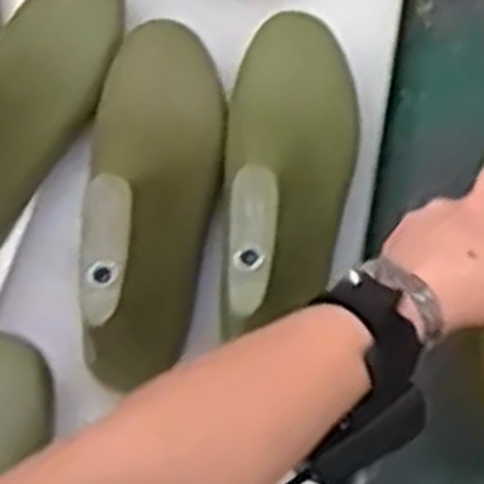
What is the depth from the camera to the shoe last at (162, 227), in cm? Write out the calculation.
Opposite edges: (171, 21), (127, 392)
Physical span across the view ≈ 23.7 cm
Span in the image = √((171 - 127)² + (392 - 21)²) = 374 px
Focal length ≈ 1080 px
Distance from the camera = focal length · physical span / span in the image = 1080 · 23.7 / 374 = 68.4 cm
